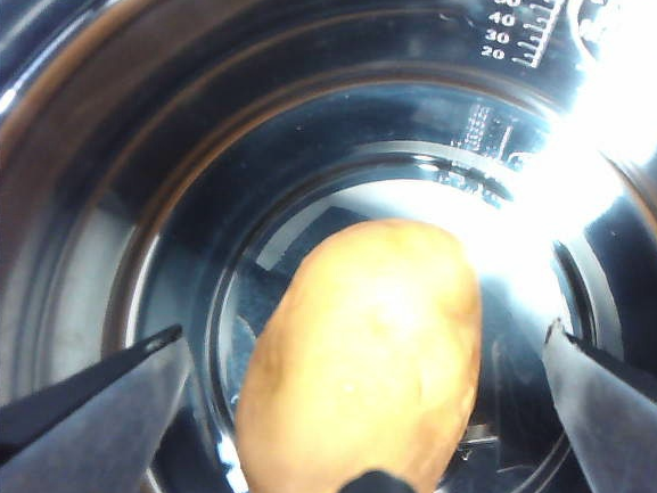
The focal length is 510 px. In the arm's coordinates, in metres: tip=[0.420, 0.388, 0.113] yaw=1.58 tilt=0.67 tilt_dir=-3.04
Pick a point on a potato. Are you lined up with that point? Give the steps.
Potato: at (364, 361)
Going straight down, the gripper lands at: (367, 339)
Gap right in the image ≈ 0.001 m
Gap up in the image ≈ -0.007 m
Image right, in the arm's axes = (cos(yaw), sin(yaw)) = (cos(1.58), sin(1.58)) = (-0.009, 1.000)
Image up, in the arm's axes = (-sin(yaw), cos(yaw)) = (-1.000, -0.009)
Move = gap right × image right + gap up × image up = 0.001 × (-0.009, 1.000) + (-0.007) × (-1.000, -0.009) = (0.007, 0.001) m
New position = tip + move = (0.420, 0.388) + (0.007, 0.001) = (0.427, 0.389) m
Distance to move = √(0.007² + 0.001²) = 0.007 m
Lined up (within 0.02 m)? 0.007 < 0.02, so yes
